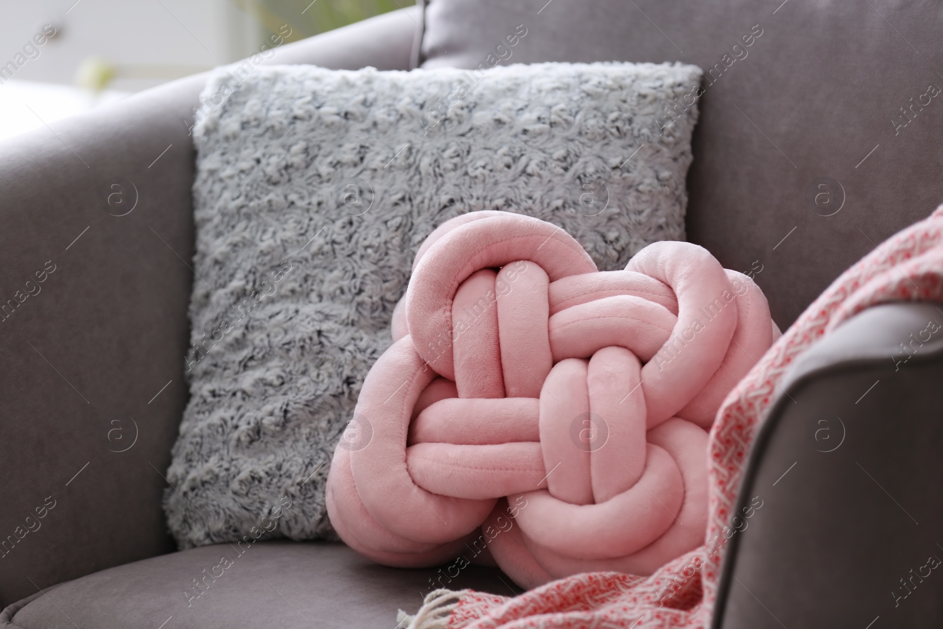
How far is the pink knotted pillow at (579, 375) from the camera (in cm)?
156.0
